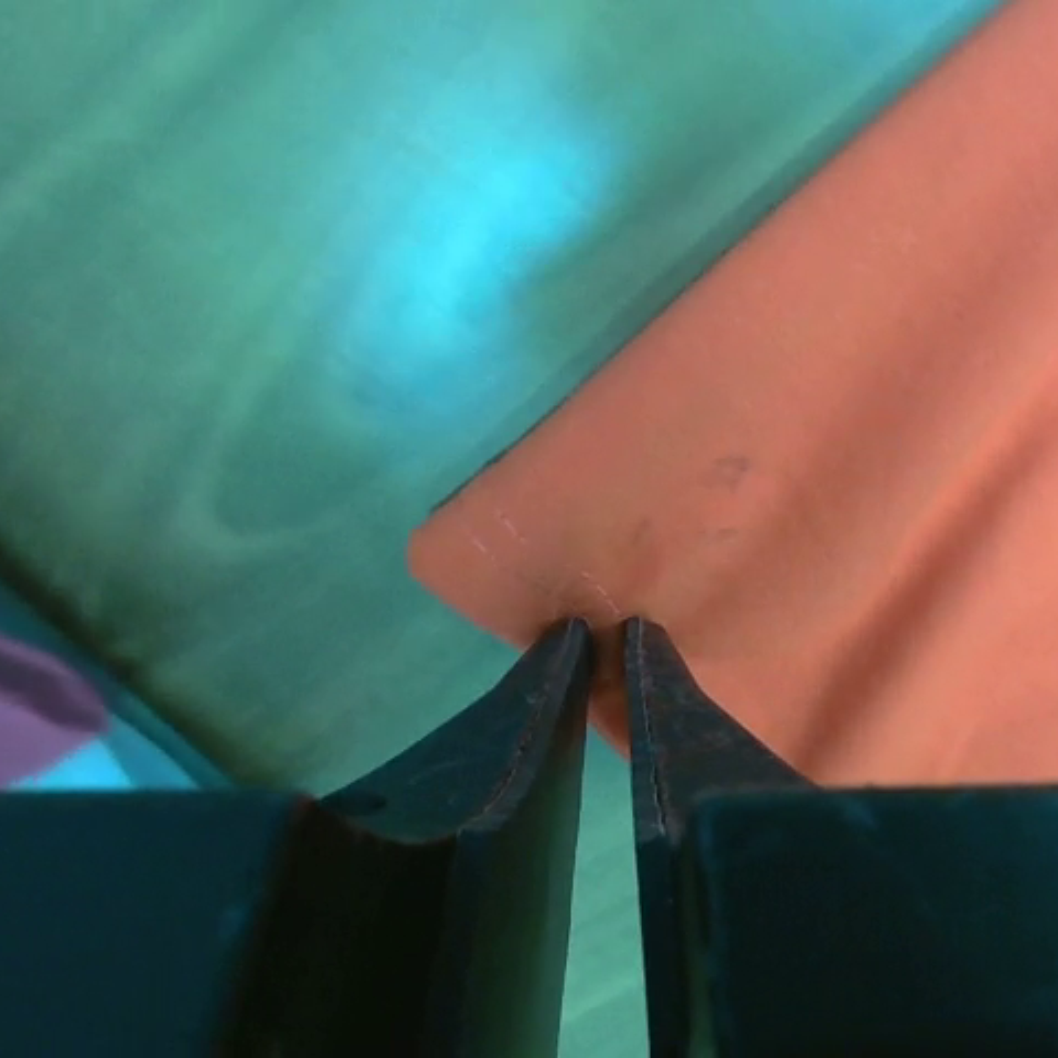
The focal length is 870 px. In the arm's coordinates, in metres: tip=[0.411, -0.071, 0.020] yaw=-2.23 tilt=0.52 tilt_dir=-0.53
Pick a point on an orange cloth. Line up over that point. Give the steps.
Orange cloth: at (964, 479)
Going straight down, the gripper lands at: (607, 625)
Error right in the picture ~ 0.060 m
Error up in the picture ~ 0.026 m
Picture right, in the arm's axes = (cos(yaw), sin(yaw)) = (cos(-2.23), sin(-2.23)) = (-0.612, -0.790)
Picture up, in the arm's axes = (-sin(yaw), cos(yaw)) = (0.790, -0.612)
Move = error right * picture right + error up * picture up = 0.060 * (-0.612, -0.790) + 0.026 * (0.790, -0.612) = (-0.016, -0.063) m
New position = tip + move = (0.411, -0.071) + (-0.016, -0.063) = (0.395, -0.134) m
Distance to move = sqrt((-0.016)**2 + (-0.063)**2) = 0.065 m
Lined up already (within 0.02 m)? 0.065 >= 0.02, so no
